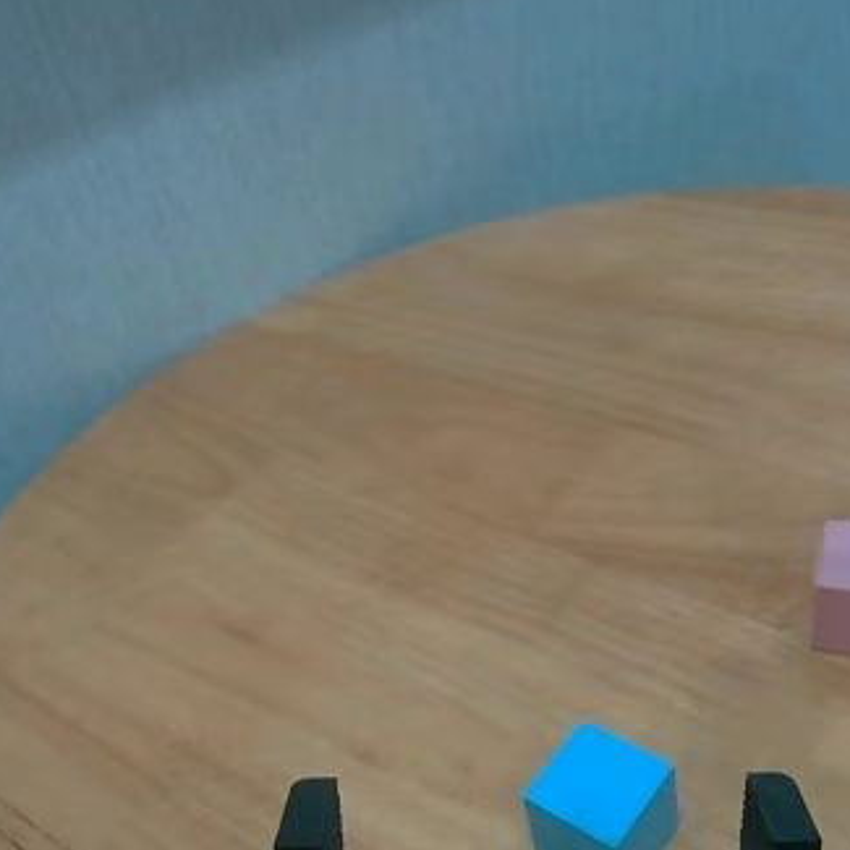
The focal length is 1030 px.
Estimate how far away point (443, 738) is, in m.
0.33
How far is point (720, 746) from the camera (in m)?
0.31
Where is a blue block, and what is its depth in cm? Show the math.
Location: (602, 814)
Edge pixels: (545, 771), (664, 847)
Size in pixels = √((664 - 545)² + (847 - 771)²) = 141 px
Physical size ≈ 3.9 cm
Depth = focal length × physical size / size in pixels = 1030 × 3.9 / 141 = 28.5 cm
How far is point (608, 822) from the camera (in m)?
0.26
